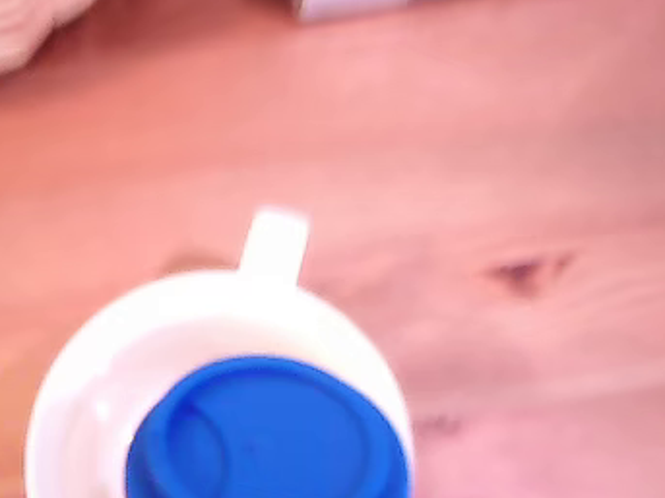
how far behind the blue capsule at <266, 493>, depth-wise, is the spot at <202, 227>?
19.2 centimeters.
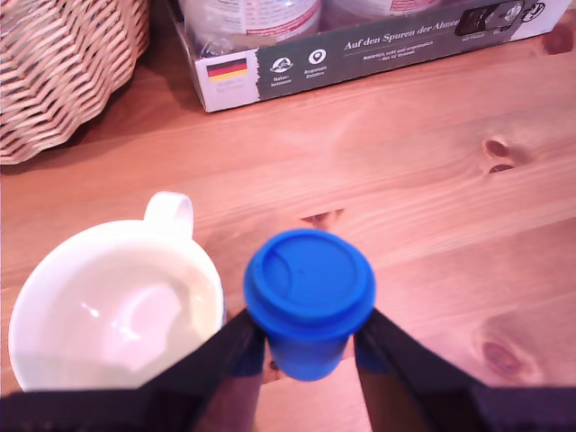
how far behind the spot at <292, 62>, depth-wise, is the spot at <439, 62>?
5.2 centimeters.
